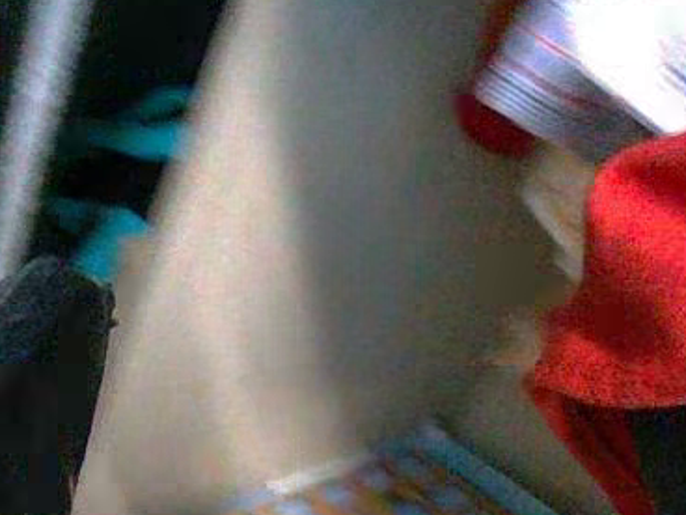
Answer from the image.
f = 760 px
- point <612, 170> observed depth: 0.087 m
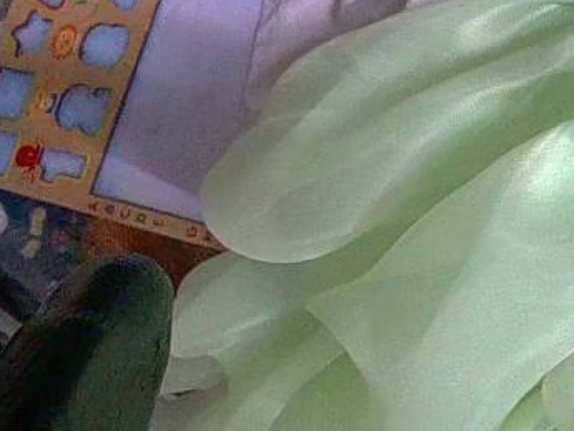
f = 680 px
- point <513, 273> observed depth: 0.167 m
